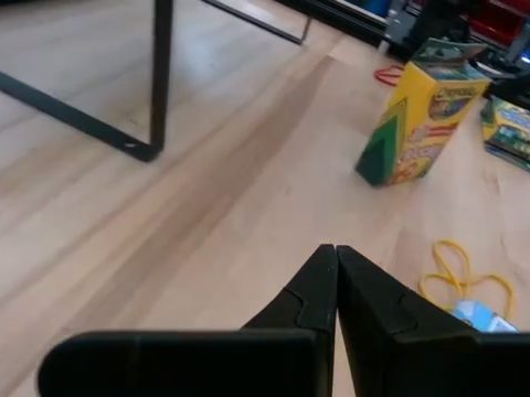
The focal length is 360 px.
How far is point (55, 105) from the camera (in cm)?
24.3
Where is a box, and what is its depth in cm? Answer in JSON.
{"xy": [442, 84], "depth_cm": 23.3}
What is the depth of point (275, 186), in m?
0.255
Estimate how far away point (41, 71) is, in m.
0.265
